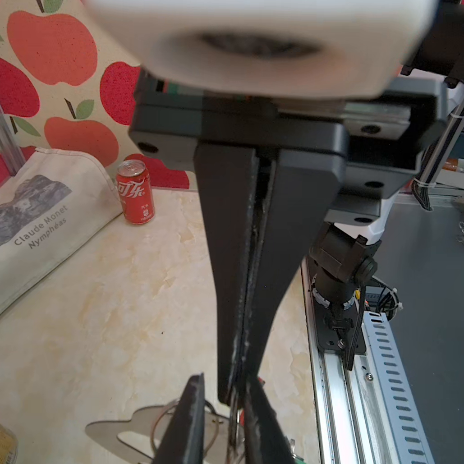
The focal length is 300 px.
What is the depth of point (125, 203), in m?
0.60
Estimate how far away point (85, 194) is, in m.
0.61
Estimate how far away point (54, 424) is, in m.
0.38
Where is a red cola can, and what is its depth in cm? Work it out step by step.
Pixel: (132, 173)
Edge pixels: (129, 159), (140, 224)
Apparent span = √((140 − 129)² + (224 − 159)²) = 66 px
True span ≈ 12.4 cm
Distance = focal length × true span ÷ apparent span = 300 × 12.4 ÷ 66 = 56.4 cm
